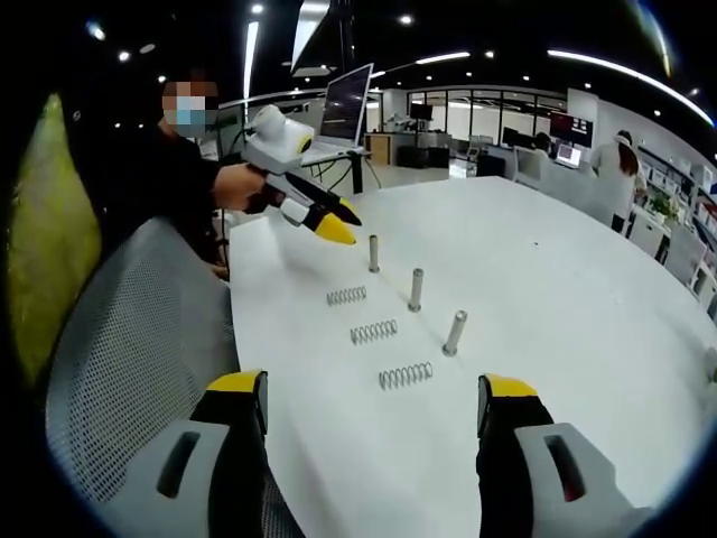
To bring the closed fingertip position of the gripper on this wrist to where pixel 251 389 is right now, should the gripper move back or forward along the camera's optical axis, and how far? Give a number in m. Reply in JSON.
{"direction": "back", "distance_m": 0.041}

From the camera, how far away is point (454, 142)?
187.59 inches

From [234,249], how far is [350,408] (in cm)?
41.6

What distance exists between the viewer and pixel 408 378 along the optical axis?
21.8 centimetres

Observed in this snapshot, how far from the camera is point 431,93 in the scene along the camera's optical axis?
4.601 m

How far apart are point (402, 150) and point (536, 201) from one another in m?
4.398

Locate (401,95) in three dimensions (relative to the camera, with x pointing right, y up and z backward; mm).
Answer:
(869, 4599, -4826)

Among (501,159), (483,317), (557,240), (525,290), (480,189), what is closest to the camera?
(483,317)

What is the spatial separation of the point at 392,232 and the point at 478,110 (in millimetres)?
6142

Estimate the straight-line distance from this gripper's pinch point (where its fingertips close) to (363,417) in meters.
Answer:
0.091

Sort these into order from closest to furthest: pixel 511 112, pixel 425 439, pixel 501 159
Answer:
pixel 425 439 → pixel 501 159 → pixel 511 112

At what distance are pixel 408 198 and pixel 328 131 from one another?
35.5 centimetres

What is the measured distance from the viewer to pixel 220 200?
25.6 centimetres

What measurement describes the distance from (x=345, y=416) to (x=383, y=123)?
616.2 cm

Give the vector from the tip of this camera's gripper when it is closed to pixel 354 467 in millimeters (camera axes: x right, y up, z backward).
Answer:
(-15, -96, -21)

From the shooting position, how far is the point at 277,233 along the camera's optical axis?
500mm

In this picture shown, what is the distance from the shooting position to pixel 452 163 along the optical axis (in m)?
4.791

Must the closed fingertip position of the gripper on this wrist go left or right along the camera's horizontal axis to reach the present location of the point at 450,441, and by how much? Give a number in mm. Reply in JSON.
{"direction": "right", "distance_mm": 68}

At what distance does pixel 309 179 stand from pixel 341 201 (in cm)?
5.4

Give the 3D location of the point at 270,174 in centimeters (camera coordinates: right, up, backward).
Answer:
(-11.4, 11.7, -24.3)

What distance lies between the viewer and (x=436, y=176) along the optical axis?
395.5 cm

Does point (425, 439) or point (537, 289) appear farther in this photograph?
point (537, 289)

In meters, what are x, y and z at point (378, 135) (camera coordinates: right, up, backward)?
(0.214, 2.924, -4.386)

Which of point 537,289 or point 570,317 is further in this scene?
point 537,289

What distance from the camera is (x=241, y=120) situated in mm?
4389

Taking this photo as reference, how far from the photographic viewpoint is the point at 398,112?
4986 millimetres

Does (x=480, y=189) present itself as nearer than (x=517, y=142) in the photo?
Yes
